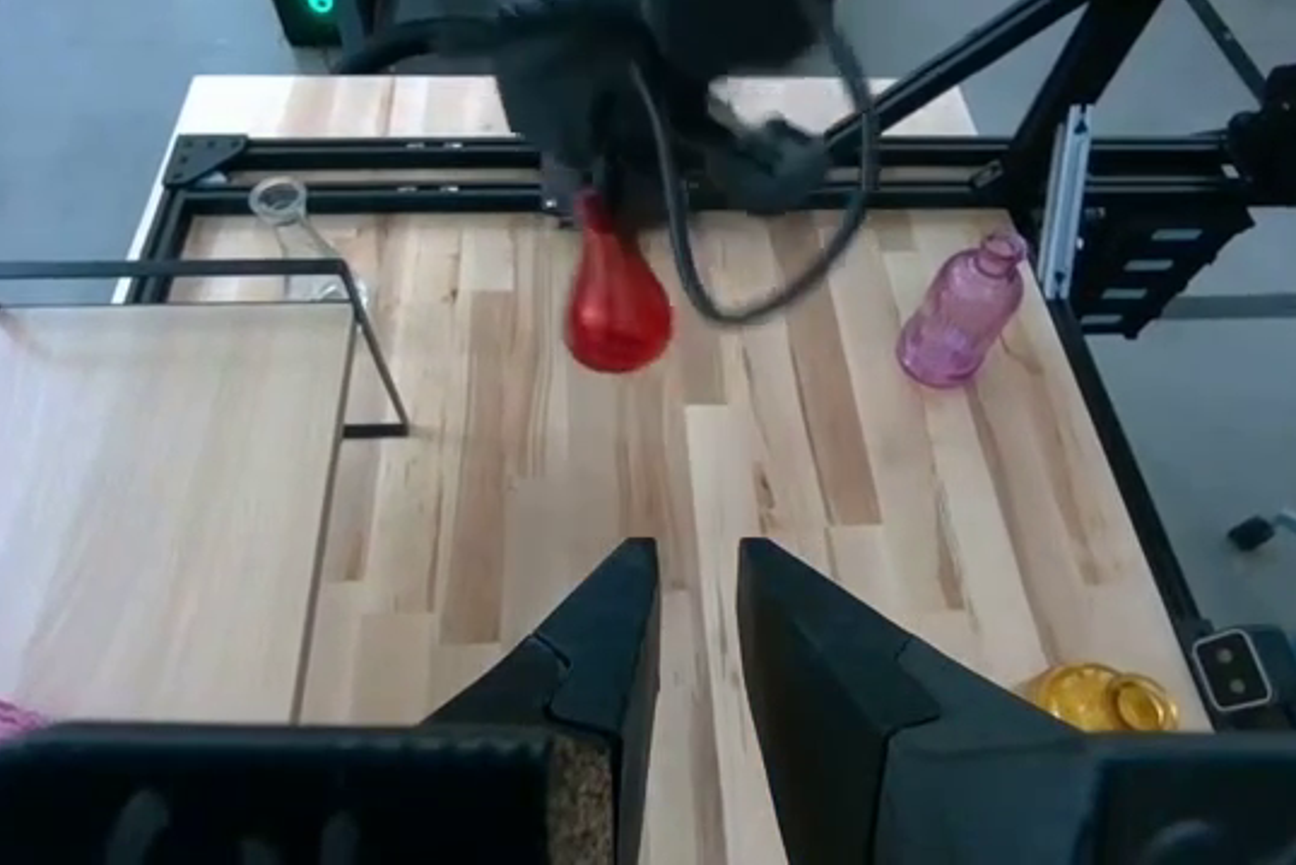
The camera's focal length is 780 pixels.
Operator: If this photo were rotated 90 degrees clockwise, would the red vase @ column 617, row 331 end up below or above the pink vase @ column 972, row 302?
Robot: above
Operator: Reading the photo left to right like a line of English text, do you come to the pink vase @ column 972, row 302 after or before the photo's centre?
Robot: after
